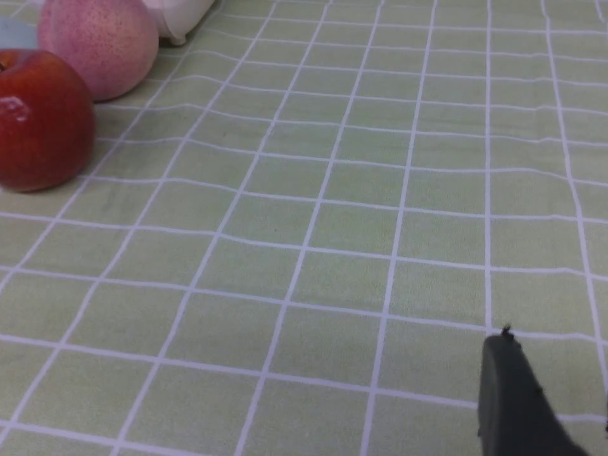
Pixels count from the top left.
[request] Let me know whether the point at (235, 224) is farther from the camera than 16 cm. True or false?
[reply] true
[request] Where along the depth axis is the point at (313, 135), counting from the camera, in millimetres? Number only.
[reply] 382
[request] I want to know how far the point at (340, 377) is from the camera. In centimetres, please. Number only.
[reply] 24.6
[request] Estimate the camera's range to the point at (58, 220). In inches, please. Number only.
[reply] 13.2
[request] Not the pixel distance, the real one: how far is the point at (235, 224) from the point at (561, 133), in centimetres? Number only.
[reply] 21.6
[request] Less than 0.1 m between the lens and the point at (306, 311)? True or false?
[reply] false
